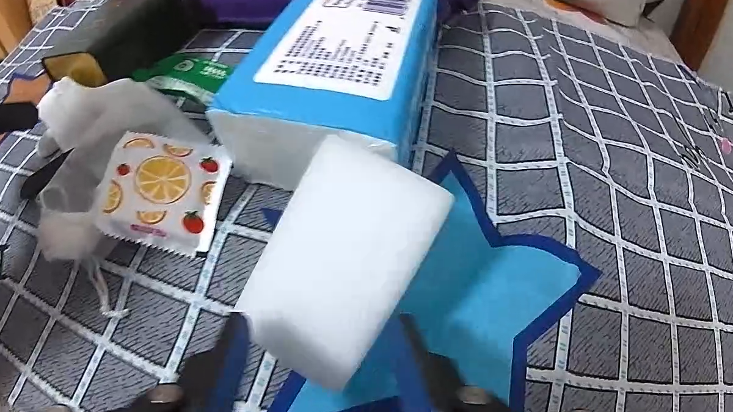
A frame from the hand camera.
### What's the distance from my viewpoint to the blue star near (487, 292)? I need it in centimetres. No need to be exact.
15 centimetres

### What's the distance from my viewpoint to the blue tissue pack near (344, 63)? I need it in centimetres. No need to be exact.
16 centimetres

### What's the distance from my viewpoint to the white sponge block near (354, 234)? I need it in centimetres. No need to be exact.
12 centimetres

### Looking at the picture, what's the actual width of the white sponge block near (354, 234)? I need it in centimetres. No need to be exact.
5 centimetres

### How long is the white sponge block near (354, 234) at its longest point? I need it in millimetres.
79 millimetres

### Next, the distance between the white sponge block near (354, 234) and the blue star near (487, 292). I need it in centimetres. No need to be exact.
7 centimetres

